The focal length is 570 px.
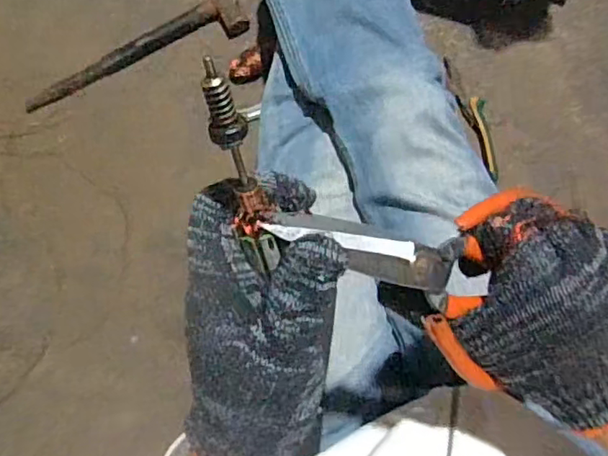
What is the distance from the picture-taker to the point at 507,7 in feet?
2.644

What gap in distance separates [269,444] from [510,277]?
0.133m

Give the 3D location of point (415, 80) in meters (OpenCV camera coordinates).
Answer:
(0.112, -0.148, 0.564)

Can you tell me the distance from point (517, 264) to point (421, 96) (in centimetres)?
32.2

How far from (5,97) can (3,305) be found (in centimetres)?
31.7

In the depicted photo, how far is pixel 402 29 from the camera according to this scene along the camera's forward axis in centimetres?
61.8

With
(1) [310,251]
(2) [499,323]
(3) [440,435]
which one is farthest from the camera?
(3) [440,435]

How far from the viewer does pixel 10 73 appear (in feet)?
2.901

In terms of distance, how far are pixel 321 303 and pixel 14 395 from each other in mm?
794

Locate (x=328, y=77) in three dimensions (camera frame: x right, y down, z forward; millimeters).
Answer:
(27, -163, 612)

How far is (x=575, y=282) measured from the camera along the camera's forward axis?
25.6 centimetres

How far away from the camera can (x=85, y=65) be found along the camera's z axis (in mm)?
884

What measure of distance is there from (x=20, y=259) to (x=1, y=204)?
91 mm

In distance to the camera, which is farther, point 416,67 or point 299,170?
point 299,170

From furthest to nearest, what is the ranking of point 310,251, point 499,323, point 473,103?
point 473,103, point 499,323, point 310,251

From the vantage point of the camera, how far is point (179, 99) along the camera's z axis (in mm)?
876

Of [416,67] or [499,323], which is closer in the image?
[499,323]

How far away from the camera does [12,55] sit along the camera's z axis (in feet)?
2.896

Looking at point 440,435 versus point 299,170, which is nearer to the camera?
point 440,435

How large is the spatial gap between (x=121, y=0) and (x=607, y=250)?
84.7cm

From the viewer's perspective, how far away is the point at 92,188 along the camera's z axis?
34.02 inches

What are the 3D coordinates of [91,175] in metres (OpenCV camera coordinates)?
(-0.319, -0.080, 0.866)

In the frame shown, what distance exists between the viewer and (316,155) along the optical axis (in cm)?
65.0
